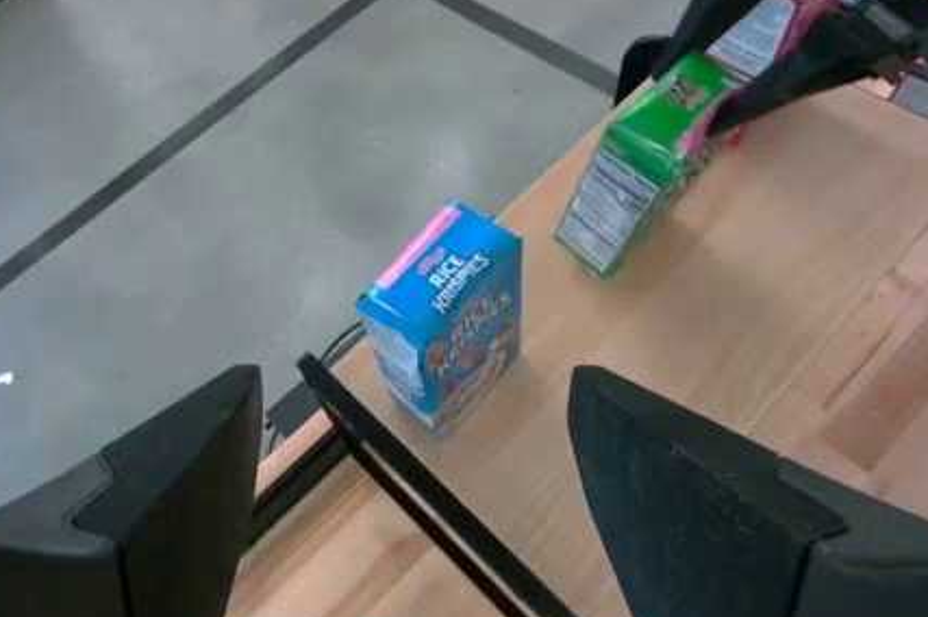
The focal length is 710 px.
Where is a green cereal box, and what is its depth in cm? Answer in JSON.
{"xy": [653, 153], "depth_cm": 32.7}
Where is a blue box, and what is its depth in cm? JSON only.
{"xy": [440, 303], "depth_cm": 30.8}
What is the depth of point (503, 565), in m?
0.337
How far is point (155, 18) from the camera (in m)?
2.350
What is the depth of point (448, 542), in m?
0.509
